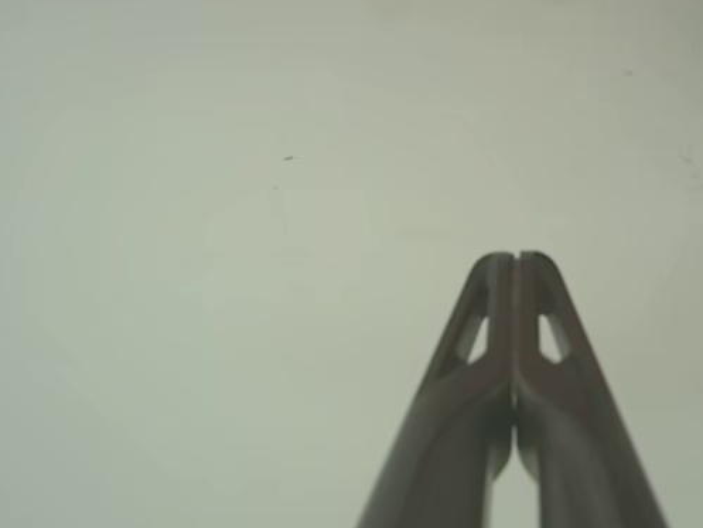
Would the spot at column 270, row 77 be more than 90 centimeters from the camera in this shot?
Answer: no
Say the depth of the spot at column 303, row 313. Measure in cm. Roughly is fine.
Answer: Roughly 74 centimeters from the viewpoint.
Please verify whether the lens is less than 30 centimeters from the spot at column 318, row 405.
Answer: no
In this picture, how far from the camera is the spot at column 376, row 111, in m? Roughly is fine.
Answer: Depth: 0.64 meters.
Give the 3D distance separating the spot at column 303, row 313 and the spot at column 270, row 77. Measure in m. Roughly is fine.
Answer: I get 0.23 meters.
